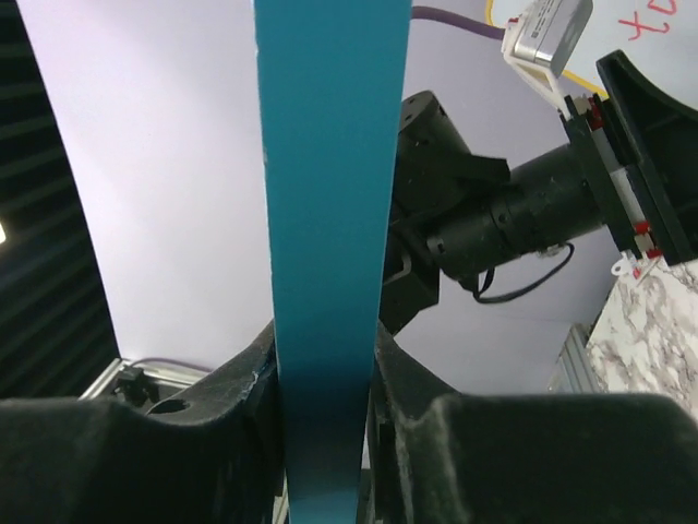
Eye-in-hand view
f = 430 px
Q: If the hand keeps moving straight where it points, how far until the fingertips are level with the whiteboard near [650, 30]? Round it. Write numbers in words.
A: thirty-two centimetres
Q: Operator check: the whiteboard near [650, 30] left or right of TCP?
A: right
